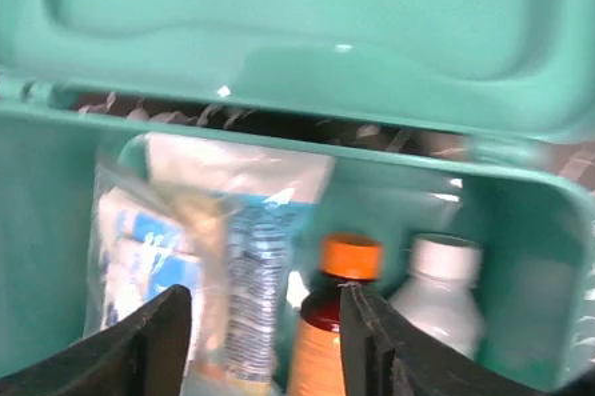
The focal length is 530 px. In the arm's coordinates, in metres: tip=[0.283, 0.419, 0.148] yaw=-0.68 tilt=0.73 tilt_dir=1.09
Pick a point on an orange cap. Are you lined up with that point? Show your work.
Orange cap: pixel (352, 258)
Where the gripper would land if lowered straight down: (313, 229)
Offset right in the picture: about 0.022 m
Offset up in the picture: about -0.009 m
Picture right, in the arm's axes = (cos(yaw), sin(yaw)) = (cos(-0.68), sin(-0.68)) = (0.778, -0.629)
Picture up, in the arm's axes = (-sin(yaw), cos(yaw)) = (0.629, 0.778)
Move = offset right * picture right + offset up * picture up = 0.022 * (0.778, -0.629) + (-0.009) * (0.629, 0.778) = (0.011, -0.021) m
Target = tip + move = (0.283, 0.419) + (0.011, -0.021) = (0.294, 0.398) m
Length of the move = sqrt(0.011^2 + (-0.021)^2) = 0.024 m
Lined up (within 0.02 m)? 0.024 >= 0.02, so no
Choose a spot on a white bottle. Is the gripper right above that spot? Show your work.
White bottle: pixel (438, 298)
Where the gripper would land if lowered straight down: (313, 229)
Offset right in the picture: about 0.061 m
Offset up in the picture: about -0.025 m
Picture right, in the arm's axes = (cos(yaw), sin(yaw)) = (cos(-0.68), sin(-0.68)) = (0.778, -0.629)
Picture up, in the arm's axes = (-sin(yaw), cos(yaw)) = (0.629, 0.778)
Move = offset right * picture right + offset up * picture up = 0.061 * (0.778, -0.629) + (-0.025) * (0.629, 0.778) = (0.032, -0.058) m
Target = tip + move = (0.283, 0.419) + (0.032, -0.058) = (0.315, 0.361) m
Length of the move = sqrt(0.032^2 + (-0.058)^2) = 0.066 m
Lined up (within 0.02 m)? 0.066 >= 0.02, so no
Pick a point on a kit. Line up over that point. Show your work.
Kit: pixel (12, 218)
Where the gripper would land if lowered straight down: (313, 229)
Offset right in the picture: about -0.115 m
Offset up in the picture: about 0.012 m
Picture right, in the arm's axes = (cos(yaw), sin(yaw)) = (cos(-0.68), sin(-0.68)) = (0.778, -0.629)
Picture up, in the arm's axes = (-sin(yaw), cos(yaw)) = (0.629, 0.778)
Move = offset right * picture right + offset up * picture up = -0.115 * (0.778, -0.629) + 0.012 * (0.629, 0.778) = (-0.082, 0.082) m
Target = tip + move = (0.283, 0.419) + (-0.082, 0.082) = (0.201, 0.501) m
Length of the move = sqrt((-0.082)^2 + 0.082^2) = 0.116 m
Lined up before the move (within 0.02 m)? 0.116 >= 0.02, so no
